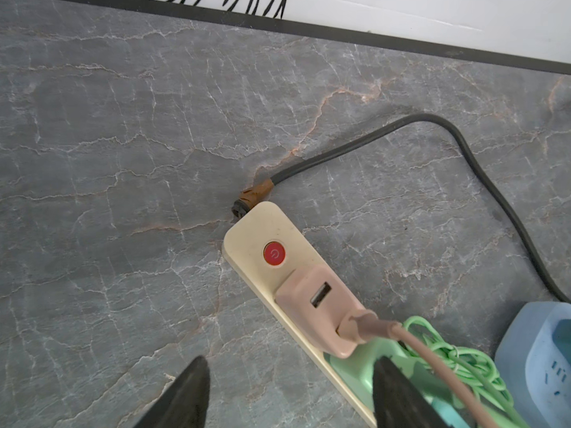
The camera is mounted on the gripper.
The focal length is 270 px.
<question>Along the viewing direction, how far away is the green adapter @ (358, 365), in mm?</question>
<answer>124 millimetres</answer>
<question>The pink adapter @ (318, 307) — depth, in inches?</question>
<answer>5.0 inches</answer>
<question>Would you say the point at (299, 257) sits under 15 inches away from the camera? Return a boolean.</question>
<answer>True</answer>
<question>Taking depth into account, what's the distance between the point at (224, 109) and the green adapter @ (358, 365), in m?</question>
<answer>0.199 metres</answer>
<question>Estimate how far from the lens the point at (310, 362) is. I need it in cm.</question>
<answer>19.3 centimetres</answer>
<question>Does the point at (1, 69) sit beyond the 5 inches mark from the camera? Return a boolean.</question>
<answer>True</answer>
